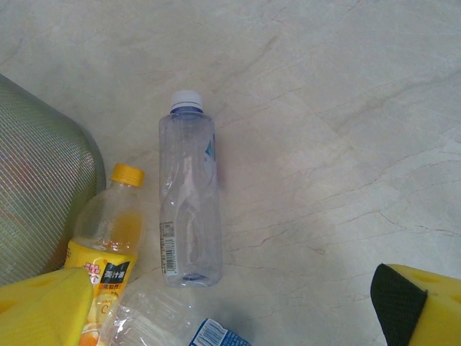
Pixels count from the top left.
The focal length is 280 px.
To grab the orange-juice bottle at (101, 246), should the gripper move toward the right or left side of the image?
left
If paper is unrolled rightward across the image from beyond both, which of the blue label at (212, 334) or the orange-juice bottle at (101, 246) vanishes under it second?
the blue label
